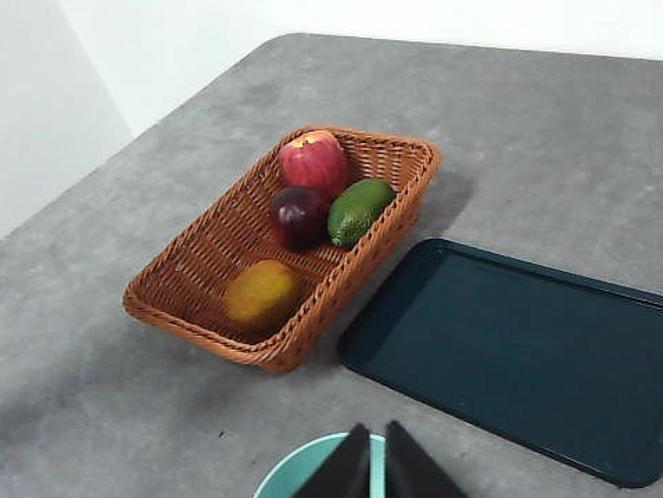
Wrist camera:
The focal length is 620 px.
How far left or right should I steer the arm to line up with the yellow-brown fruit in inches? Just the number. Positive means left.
+3.8
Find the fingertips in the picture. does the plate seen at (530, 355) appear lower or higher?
higher
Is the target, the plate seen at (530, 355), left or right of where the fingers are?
right
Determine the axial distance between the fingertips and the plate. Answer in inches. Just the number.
13.2
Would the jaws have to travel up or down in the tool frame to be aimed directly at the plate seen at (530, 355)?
down
